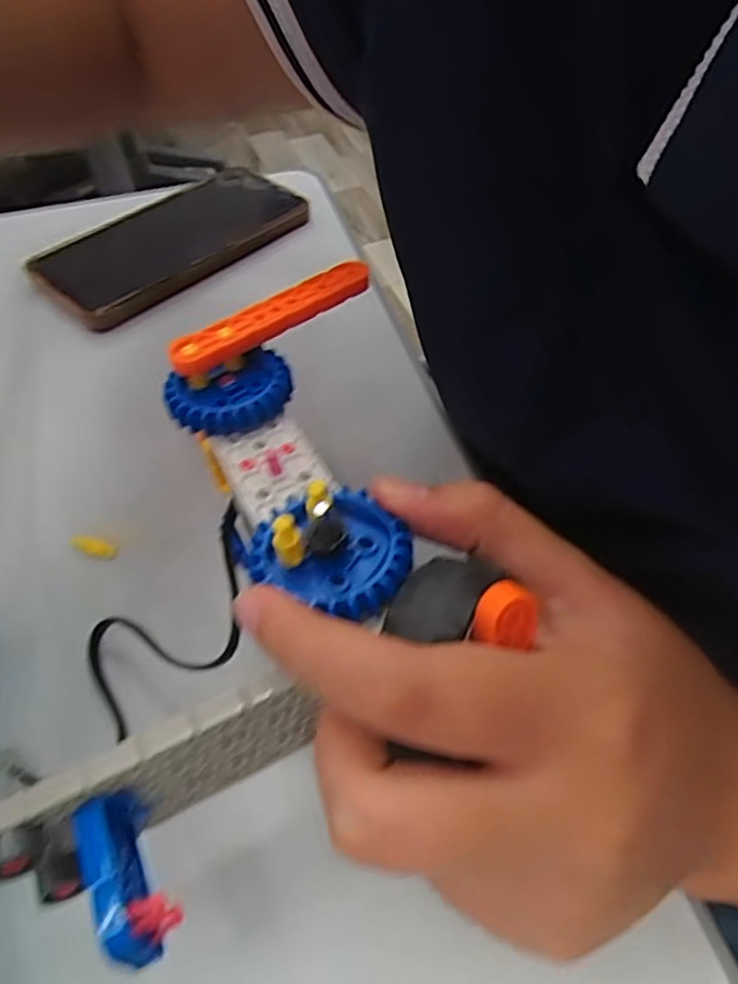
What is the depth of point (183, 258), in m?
0.381
